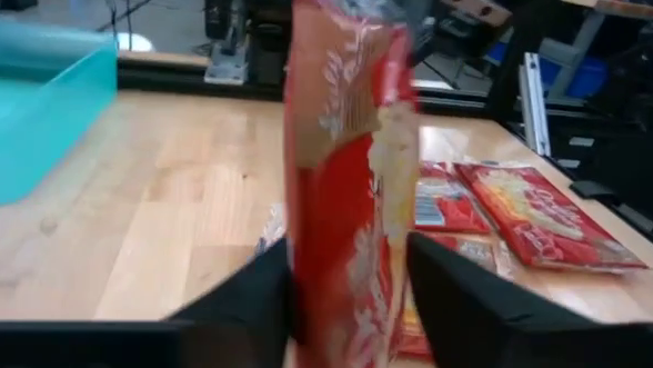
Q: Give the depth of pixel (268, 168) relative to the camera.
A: about 35.0cm
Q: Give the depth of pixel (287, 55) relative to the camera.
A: about 47.9cm
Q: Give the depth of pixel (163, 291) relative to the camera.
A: about 21.3cm
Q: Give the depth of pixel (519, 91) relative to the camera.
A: about 54.9cm
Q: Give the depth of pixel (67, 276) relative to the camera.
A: about 21.2cm
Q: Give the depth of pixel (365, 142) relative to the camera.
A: about 7.3cm
